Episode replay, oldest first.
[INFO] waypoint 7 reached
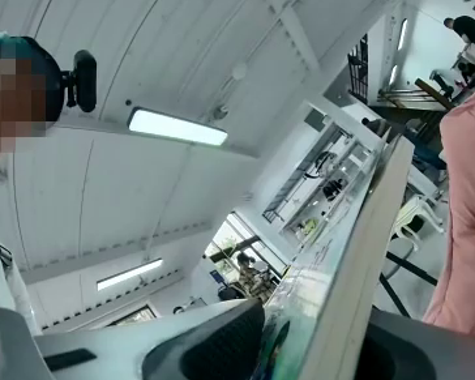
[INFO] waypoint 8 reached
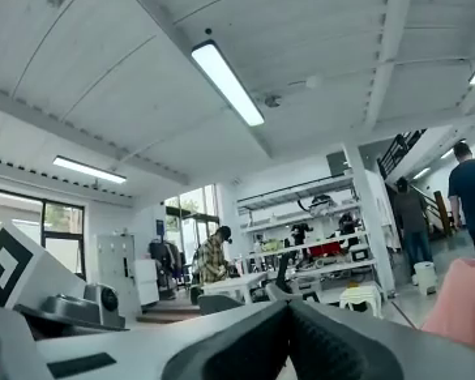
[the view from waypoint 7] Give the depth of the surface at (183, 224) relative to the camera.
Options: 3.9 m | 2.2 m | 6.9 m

3.9 m

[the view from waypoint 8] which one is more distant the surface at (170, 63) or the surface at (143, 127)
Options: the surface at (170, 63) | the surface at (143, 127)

the surface at (143, 127)

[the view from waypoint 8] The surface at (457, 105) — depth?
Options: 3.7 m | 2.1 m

2.1 m

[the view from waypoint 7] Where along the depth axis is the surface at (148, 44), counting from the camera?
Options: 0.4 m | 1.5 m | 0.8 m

1.5 m

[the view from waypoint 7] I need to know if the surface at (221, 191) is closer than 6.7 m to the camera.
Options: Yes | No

Yes

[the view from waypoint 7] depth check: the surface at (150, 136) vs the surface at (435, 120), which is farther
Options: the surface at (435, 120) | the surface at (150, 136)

the surface at (435, 120)

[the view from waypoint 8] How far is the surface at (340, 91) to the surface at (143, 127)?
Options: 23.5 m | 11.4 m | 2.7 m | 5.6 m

2.7 m

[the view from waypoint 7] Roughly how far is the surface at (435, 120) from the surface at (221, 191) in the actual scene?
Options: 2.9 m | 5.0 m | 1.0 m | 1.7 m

5.0 m

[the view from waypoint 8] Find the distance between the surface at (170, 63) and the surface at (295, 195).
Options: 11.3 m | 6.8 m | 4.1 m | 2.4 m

2.4 m

